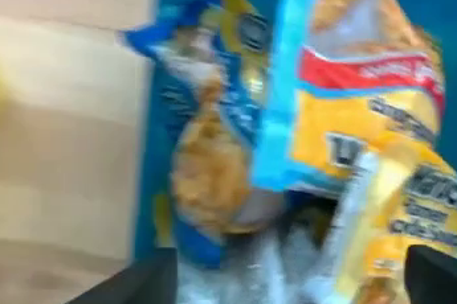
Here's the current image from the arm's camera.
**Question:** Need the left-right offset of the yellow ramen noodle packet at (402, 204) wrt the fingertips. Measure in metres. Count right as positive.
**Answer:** 0.045

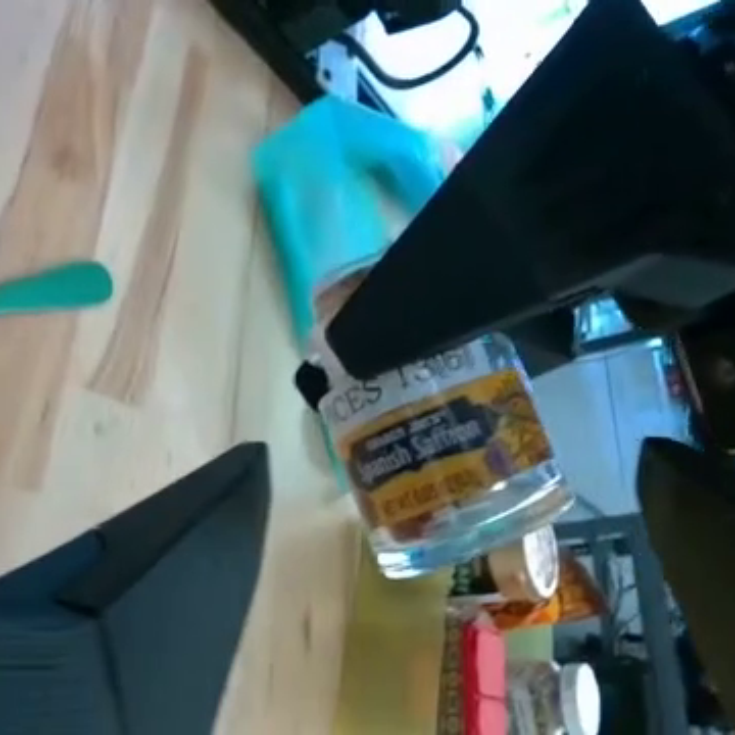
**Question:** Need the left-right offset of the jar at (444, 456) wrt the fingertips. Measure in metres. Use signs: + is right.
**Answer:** -0.005

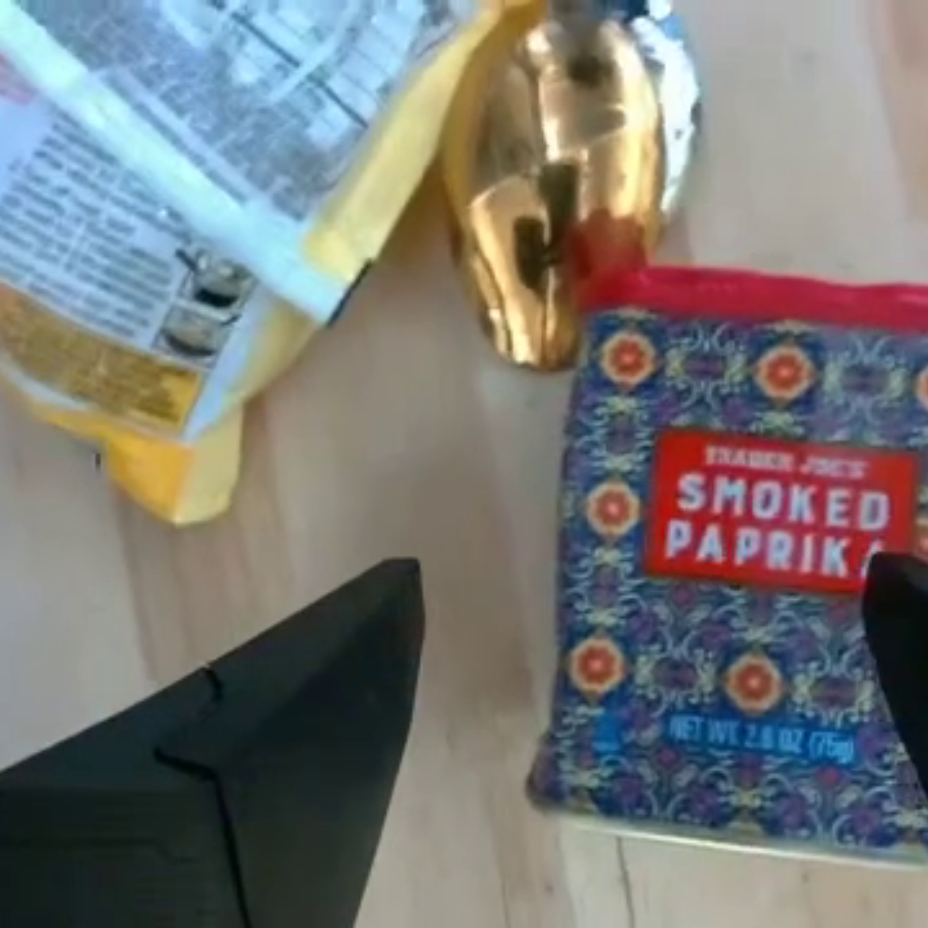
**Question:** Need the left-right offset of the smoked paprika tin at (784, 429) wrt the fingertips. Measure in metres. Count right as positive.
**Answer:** 0.018

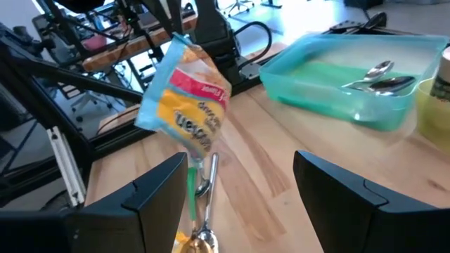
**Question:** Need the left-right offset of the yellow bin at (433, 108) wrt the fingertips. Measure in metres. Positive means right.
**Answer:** 0.242

